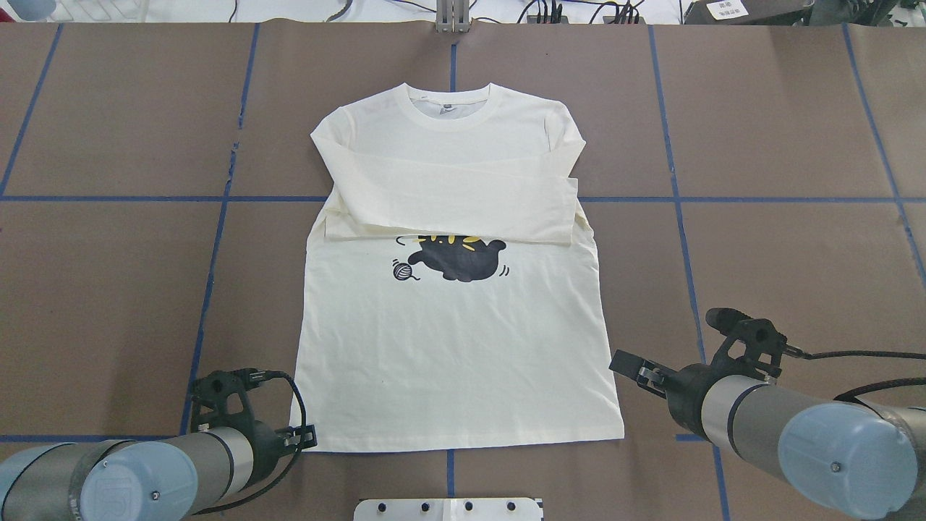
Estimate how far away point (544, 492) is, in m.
0.733
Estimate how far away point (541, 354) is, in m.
0.799
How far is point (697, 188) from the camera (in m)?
0.906
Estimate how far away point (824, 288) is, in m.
0.846
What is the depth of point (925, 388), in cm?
79.1
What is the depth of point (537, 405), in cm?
77.4
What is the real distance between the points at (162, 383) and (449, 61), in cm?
76.5
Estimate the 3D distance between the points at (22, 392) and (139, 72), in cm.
60.6
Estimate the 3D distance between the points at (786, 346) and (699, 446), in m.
0.299
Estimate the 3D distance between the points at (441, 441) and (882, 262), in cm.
80.1
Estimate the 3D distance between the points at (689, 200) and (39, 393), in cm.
109.4
